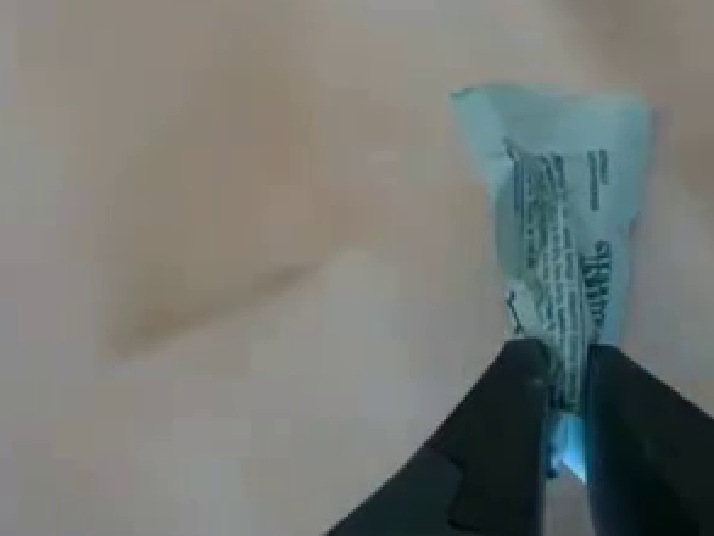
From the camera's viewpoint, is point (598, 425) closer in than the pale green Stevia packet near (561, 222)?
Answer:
yes
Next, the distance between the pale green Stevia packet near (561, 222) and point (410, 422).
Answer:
3.7 cm
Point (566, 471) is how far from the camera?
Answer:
10.8 cm
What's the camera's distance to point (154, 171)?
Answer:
14.3 cm
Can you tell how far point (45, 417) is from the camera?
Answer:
13.3 cm
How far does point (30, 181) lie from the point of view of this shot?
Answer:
14.9 cm
